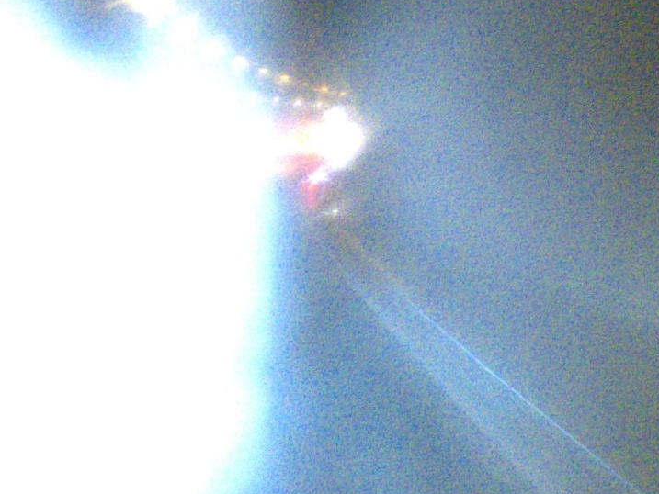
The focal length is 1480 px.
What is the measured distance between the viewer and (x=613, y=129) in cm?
1244

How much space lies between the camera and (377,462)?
742cm

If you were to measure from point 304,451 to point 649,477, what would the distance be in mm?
1792

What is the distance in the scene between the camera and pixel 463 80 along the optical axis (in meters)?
20.3

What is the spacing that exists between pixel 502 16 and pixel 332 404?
348 inches

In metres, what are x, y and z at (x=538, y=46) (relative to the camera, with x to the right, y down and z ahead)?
(2.11, -1.94, 15.11)

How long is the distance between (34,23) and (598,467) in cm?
3818

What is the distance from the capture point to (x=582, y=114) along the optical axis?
13.6 m

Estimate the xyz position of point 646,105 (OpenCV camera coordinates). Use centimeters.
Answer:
(241, -104, 1147)

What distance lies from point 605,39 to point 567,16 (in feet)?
4.96

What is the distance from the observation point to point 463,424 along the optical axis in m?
8.49

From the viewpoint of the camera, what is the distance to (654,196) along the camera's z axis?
1111 centimetres

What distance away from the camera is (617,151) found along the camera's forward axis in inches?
482

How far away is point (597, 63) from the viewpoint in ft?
42.4

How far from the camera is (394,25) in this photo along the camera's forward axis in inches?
1121

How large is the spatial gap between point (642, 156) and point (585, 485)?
5.04 meters

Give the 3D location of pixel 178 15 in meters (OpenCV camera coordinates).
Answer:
(-4.35, -6.38, 42.43)
